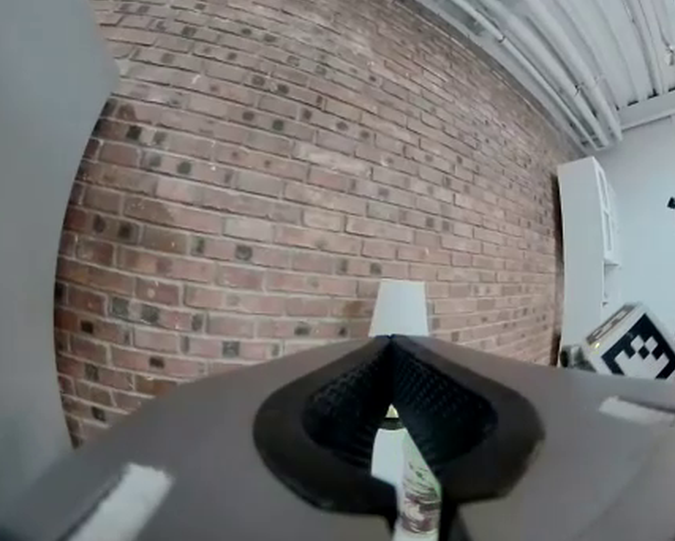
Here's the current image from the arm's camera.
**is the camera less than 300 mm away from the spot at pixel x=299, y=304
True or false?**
false

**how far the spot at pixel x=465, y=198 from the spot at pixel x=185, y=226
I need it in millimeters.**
950 mm

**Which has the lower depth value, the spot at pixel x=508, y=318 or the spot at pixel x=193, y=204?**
the spot at pixel x=193, y=204

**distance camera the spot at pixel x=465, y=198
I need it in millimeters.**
839 mm

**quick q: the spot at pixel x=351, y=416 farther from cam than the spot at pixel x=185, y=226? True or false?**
false

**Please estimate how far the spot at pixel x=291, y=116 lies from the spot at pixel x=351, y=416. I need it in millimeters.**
718 mm

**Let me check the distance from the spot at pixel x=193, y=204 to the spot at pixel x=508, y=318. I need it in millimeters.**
1295 mm

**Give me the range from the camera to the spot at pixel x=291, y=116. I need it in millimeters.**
598 mm

